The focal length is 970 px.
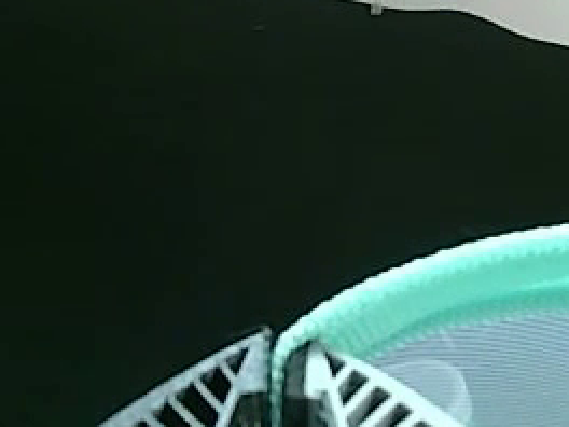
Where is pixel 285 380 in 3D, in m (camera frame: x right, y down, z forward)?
(0.000, 0.024, 0.138)

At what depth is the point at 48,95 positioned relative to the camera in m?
0.55

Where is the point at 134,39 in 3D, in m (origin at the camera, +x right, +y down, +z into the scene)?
(-0.088, -0.103, 0.589)

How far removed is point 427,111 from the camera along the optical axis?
1.797 feet

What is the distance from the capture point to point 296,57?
22.86 inches

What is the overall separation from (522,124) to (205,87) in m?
0.18

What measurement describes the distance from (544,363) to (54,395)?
0.28 m

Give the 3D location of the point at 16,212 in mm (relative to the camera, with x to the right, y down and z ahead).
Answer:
(-130, 0, 488)

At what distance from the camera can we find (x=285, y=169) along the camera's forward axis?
0.51 metres

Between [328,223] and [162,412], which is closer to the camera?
[162,412]

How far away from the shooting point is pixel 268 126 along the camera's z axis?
539mm

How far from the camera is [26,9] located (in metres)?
0.61

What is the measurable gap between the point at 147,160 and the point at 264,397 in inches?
15.44

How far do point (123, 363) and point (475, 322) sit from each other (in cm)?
28.3

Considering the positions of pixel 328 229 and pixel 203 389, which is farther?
pixel 328 229

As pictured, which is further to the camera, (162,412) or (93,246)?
(93,246)

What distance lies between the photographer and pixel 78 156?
0.52 meters

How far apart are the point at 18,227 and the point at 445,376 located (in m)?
0.35

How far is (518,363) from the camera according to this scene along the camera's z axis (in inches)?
6.77

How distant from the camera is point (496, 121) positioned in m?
0.54

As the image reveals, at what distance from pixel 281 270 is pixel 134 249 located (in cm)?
7.1
